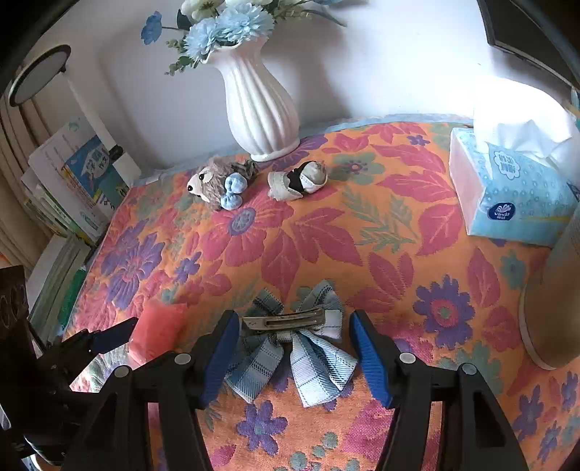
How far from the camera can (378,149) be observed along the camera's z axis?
0.737ft

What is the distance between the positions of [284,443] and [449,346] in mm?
105

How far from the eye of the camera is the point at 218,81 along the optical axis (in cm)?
28.9

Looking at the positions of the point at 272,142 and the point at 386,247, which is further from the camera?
the point at 272,142

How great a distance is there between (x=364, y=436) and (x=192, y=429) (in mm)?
87

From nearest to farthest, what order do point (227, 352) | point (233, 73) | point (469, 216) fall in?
point (227, 352)
point (469, 216)
point (233, 73)

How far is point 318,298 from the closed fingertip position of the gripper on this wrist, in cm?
1.9

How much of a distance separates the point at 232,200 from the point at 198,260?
7.0cm

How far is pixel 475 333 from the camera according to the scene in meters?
0.091

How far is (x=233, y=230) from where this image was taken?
0.693ft

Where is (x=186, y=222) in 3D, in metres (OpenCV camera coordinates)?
(-0.131, -0.042, 0.253)

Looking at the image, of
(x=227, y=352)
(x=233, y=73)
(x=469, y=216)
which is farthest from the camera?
(x=233, y=73)

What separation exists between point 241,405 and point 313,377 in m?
0.050

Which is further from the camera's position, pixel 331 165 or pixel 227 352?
pixel 331 165

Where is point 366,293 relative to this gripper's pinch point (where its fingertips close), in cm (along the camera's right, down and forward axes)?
(4.5, -1.4, 0.3)

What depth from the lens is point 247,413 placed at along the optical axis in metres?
0.106

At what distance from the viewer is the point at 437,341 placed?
0.325ft

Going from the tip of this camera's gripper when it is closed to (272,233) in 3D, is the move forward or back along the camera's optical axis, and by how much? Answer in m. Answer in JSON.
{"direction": "forward", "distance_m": 0.060}

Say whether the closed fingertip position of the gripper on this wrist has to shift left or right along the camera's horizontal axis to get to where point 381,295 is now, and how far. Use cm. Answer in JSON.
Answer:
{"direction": "right", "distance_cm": 5.3}

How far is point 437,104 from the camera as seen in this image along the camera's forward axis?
26.0 cm

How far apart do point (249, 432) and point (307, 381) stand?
1.93 inches

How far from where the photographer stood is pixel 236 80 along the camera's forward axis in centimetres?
20.0

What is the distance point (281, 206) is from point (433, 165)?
163mm

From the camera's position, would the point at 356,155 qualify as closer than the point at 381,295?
No

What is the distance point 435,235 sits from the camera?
0.138 metres

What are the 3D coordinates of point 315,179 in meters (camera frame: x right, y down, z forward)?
(0.020, -0.068, 0.187)

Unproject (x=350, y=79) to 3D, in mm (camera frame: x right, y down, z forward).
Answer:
(94, -286, 267)
